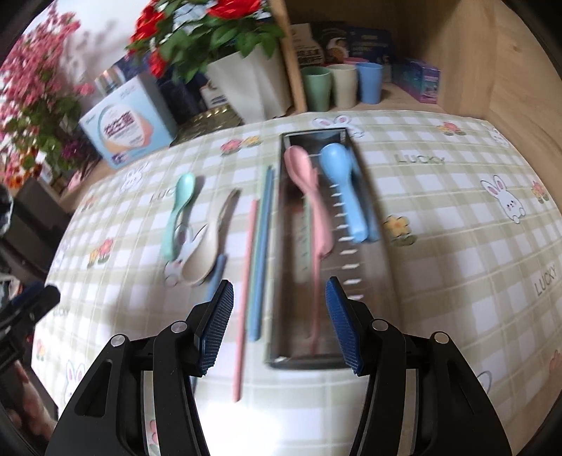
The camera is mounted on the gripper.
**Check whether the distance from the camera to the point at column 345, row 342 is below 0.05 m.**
no

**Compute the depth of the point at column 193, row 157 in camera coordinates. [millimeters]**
389 mm

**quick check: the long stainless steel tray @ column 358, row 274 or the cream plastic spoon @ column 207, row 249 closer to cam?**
the long stainless steel tray

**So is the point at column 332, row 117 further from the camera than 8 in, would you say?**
yes

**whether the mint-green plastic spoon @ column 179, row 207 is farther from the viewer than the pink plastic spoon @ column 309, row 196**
yes

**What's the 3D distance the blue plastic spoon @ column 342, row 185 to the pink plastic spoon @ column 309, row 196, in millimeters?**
41 mm

